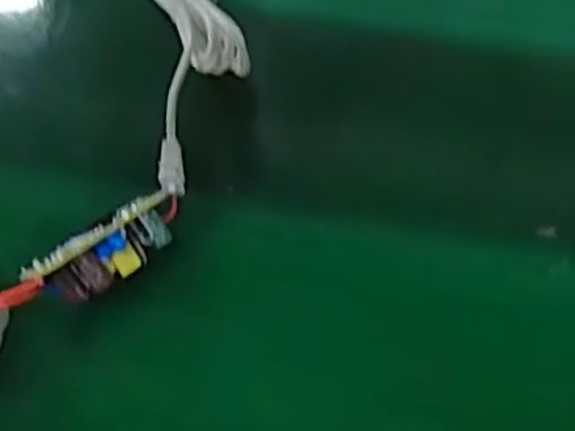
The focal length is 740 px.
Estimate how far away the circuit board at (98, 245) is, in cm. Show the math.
Endpoints: (22, 280), (166, 195)
Physical size ≈ 6.7 cm
Size in the image = √((166 - 22)² + (280 - 195)²) = 167 px
Distance from the camera = focal length × physical size / size in the image = 740 × 6.7 / 167 = 29.7 cm
